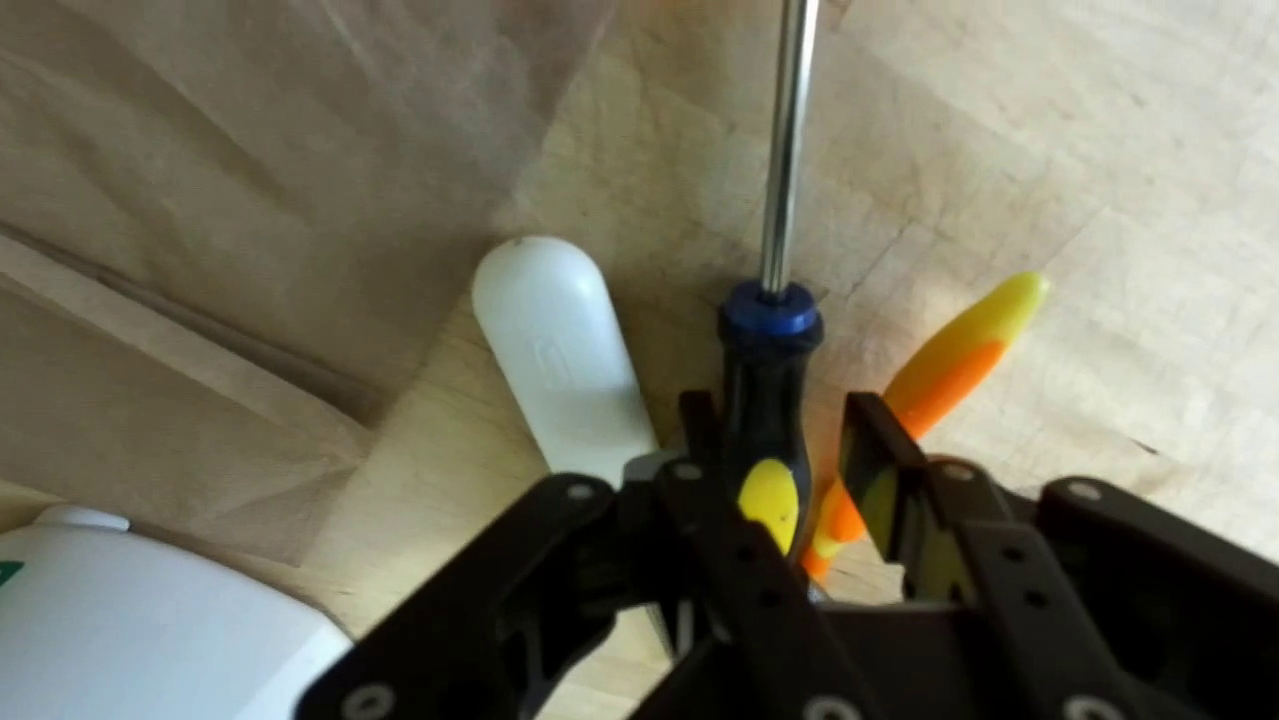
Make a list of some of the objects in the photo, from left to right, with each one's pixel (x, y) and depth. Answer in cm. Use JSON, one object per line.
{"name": "white plastic bottle", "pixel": [100, 620], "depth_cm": 18.6}
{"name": "brown paper bag", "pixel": [108, 403], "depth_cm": 18.6}
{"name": "brown paper bag", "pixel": [322, 181], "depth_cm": 15.1}
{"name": "white plastic handle", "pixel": [544, 309], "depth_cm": 15.5}
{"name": "screwdriver", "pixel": [770, 326], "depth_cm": 15.4}
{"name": "orange and yellow knife", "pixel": [957, 358], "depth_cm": 15.1}

